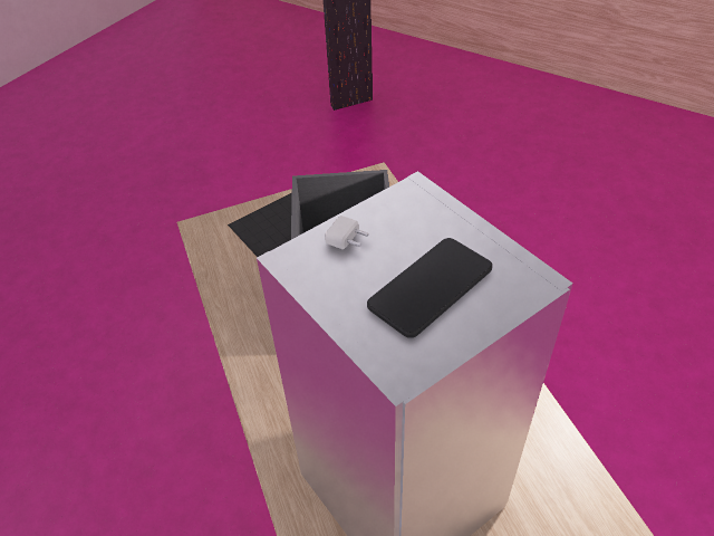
Compute the depth of the plug at 343,232 in camera coordinates. Round it. Tell me briefly.
Answer: Close to 77 cm.
Roughly how far is the phone at 428,287 from the plug at 343,232 in the actual scene? Round it. Tell me briefly.
Answer: 12 cm
How much is the distance from the spot at 343,517 to the spot at 481,221? Round it. Tell me briefly.
Answer: About 54 cm.
What is the depth separation between the phone at 428,287 and the spot at 264,239, the farther of the two? Round it. Answer in a sentence.
Answer: The spot at 264,239 sits 86 cm further back.
Need to know if the spot at 706,535 is further from the camera than the spot at 343,517. Answer yes or no.
Answer: Yes
depth of the spot at 450,498
Round it. Answer in a sentence.
Answer: The spot at 450,498 sits about 90 cm away.
